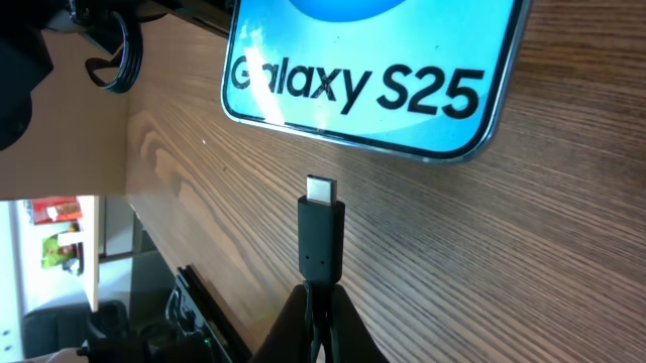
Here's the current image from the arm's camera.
[request] So how far away from us is point (163, 342) in this picture, in centimeters?
[reply] 38.9 centimetres.
[request] So how far away from us is point (39, 26) in this picture, in centimeters?
[reply] 15.8 centimetres.
[request] So how far away from us is point (171, 87) in this picture, in centimeters?
[reply] 52.2 centimetres.
[request] So how far away from us is point (355, 323) in this picture, in centimeters?
[reply] 6.9 centimetres.
[request] So how far away from us is point (195, 103) in this picture, in centimeters?
[reply] 45.7 centimetres.
